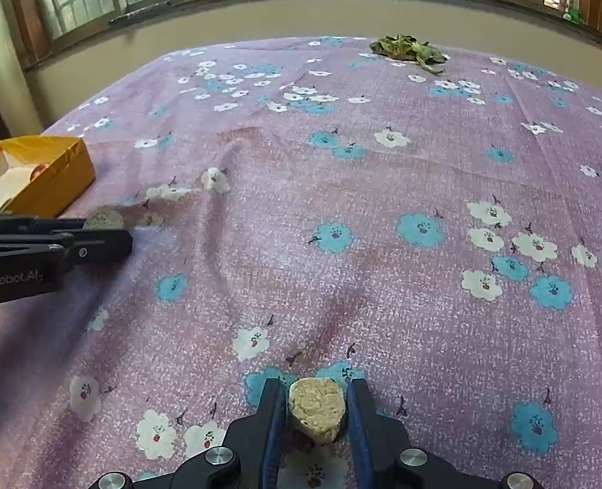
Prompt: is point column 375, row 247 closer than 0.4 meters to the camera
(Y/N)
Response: Y

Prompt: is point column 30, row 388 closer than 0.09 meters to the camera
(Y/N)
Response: N

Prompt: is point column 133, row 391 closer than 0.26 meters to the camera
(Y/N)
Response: Y

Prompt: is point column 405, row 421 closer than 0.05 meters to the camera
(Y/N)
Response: N

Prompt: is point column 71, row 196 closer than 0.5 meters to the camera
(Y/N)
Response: Y

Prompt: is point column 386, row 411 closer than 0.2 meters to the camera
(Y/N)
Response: Y

